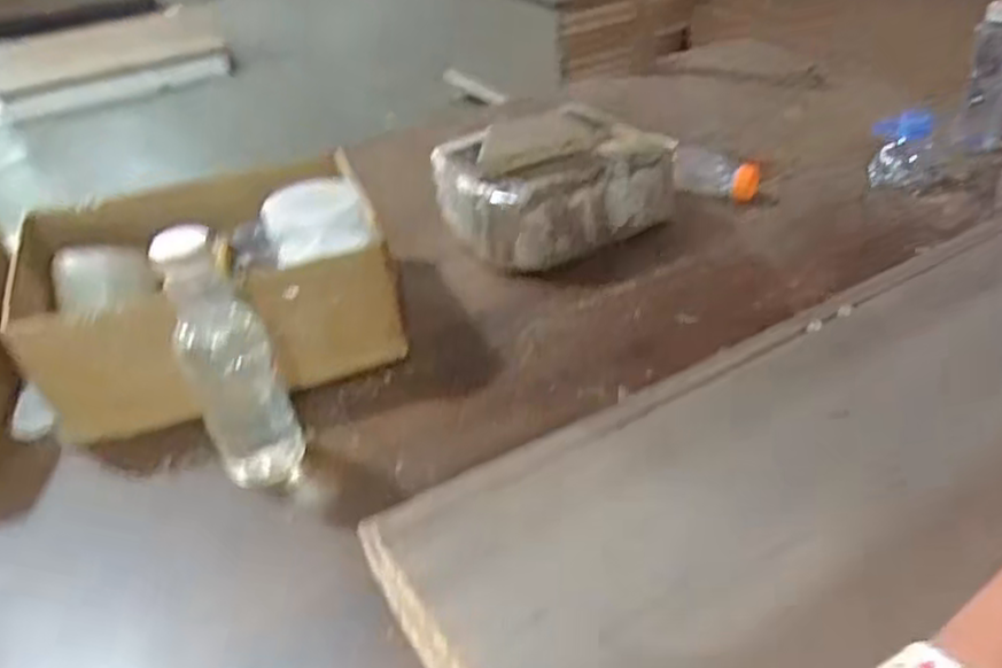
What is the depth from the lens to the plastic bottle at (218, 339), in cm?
64.6
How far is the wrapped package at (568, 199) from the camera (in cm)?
96.3
